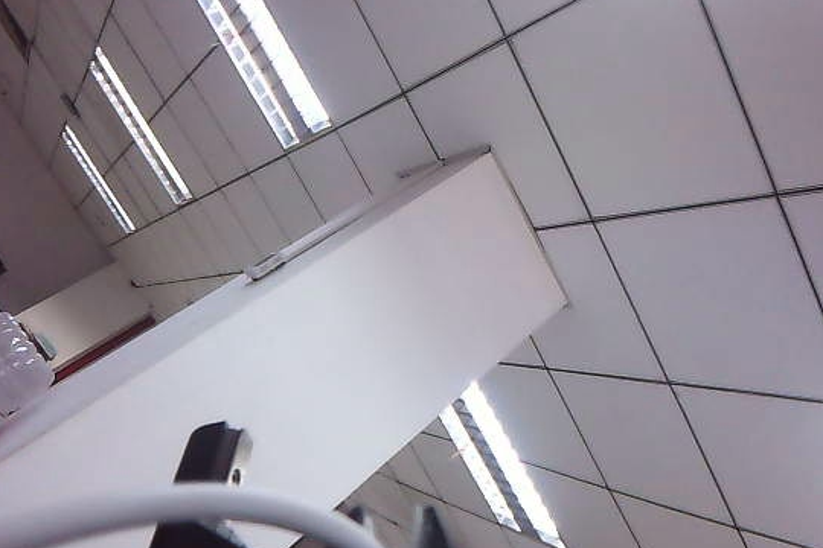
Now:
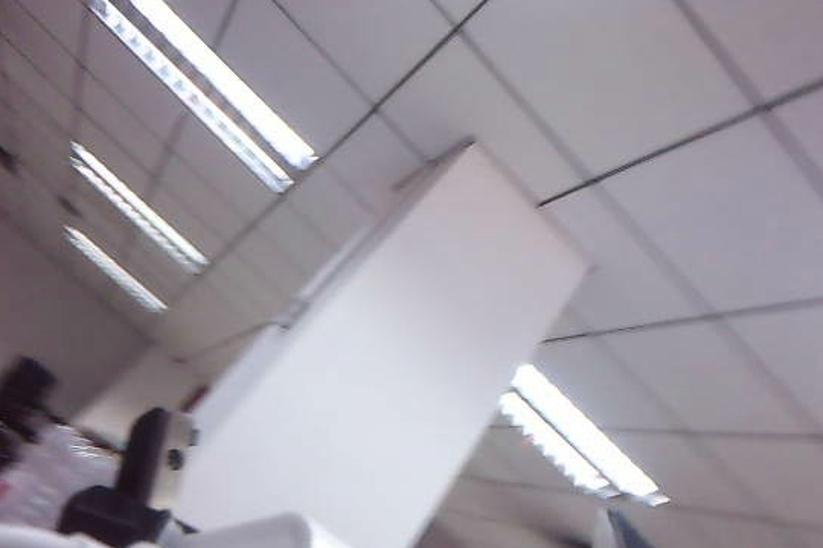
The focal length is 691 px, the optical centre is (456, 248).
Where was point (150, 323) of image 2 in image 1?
[115, 241]
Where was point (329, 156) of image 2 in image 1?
[344, 126]
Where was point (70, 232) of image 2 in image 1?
[65, 130]
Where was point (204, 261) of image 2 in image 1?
[188, 194]
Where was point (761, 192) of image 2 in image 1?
[750, 276]
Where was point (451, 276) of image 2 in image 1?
[432, 274]
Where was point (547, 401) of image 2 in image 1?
[487, 422]
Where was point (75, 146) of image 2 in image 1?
[97, 51]
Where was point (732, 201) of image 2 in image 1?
[720, 277]
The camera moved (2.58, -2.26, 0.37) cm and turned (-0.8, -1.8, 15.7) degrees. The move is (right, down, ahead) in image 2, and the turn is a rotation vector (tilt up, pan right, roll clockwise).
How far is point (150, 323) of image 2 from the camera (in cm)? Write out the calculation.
Match in image 1: (115, 241)
Lens distortion: small
With the camera's turn undone = (115, 241) rotated by (0.8, 1.8, -15.7) degrees = (151, 320)
Shift in y = 320 − 323 = -3 px, too small to triangulate
Estimated depth ≈ 554.1 cm
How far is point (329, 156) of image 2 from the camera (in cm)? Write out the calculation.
Match in image 1: (344, 126)
Lens distortion: small
With the camera's turn undone = (344, 126) rotated by (0.8, 1.8, -15.7) degrees = (336, 149)
Shift in x = 336 − 329 = 7 px, too small to triangulate
Estimated depth ≈ 259.6 cm
